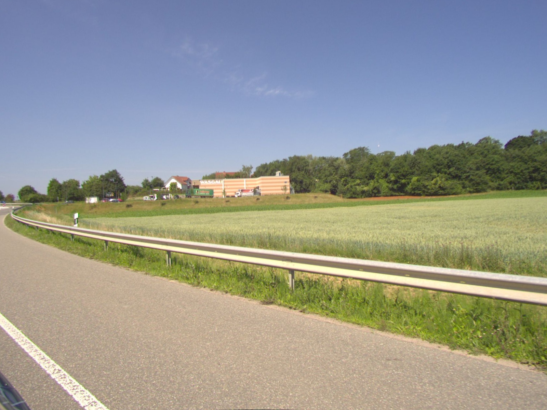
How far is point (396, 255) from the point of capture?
1248 centimetres

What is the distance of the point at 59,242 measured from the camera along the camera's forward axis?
13777mm

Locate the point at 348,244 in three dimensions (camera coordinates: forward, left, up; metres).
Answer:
(13.75, -3.00, -1.55)

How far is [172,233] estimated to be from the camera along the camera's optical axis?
77.1 ft

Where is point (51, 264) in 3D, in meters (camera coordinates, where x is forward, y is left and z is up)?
(9.47, 6.30, -1.65)

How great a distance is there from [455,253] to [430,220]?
14.3 metres

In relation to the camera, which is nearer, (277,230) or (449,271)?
(449,271)

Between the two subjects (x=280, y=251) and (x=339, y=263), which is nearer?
(x=339, y=263)

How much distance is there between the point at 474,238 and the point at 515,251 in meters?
2.80

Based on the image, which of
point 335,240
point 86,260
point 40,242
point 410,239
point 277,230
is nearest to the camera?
point 86,260

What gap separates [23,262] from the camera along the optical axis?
973cm

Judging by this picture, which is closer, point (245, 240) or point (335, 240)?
point (335, 240)

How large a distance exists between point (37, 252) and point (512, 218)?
26331 millimetres

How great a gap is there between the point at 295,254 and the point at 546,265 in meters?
8.36

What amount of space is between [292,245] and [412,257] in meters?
5.65

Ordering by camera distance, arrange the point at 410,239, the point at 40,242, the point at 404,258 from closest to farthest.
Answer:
the point at 404,258, the point at 410,239, the point at 40,242

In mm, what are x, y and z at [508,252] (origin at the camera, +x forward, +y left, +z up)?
(10443, -6996, -1371)

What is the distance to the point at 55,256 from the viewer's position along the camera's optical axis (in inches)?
434

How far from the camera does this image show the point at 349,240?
1435 centimetres

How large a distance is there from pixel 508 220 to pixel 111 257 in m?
22.9

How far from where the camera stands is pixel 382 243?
13.2 metres

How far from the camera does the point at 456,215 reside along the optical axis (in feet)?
88.0

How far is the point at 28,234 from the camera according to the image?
63.6 feet
